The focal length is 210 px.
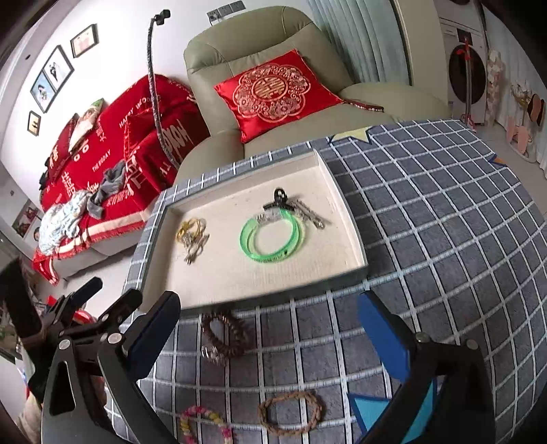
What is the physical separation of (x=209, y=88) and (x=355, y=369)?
3.699ft

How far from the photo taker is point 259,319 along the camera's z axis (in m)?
0.21

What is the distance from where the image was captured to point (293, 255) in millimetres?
242

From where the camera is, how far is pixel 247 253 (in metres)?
0.26

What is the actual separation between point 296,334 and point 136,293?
0.16 meters

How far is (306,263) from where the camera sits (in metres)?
0.23

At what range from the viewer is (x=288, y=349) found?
0.18 m

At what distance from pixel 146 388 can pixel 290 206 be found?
0.33 metres

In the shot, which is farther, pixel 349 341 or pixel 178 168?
pixel 178 168

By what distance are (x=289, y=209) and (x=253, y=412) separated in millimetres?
246

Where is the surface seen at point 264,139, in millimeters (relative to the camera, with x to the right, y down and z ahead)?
(-13, -330, 688)

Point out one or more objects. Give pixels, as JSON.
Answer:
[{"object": "green armchair", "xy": [251, 42]}, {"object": "pastel bead bracelet", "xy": [205, 424]}, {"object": "cream tray", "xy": [356, 246]}, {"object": "green bangle", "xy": [272, 237]}, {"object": "brown bead bracelet", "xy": [224, 333]}, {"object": "cloth", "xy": [376, 410]}]

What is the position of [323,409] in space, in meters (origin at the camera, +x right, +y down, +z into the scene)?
(0.050, 0.158, 0.134)

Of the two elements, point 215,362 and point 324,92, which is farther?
point 324,92

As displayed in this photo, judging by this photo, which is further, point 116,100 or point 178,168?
point 116,100

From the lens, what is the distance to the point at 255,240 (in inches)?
10.82

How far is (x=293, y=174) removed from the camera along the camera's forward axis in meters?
0.33

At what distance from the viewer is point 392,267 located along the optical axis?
190 mm
